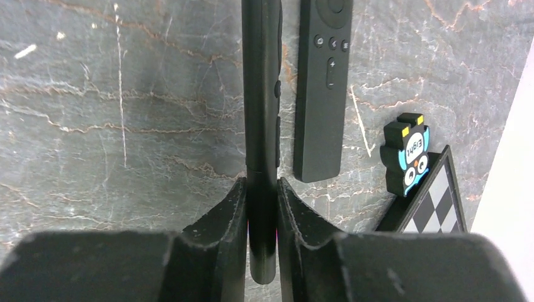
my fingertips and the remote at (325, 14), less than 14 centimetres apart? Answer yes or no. yes
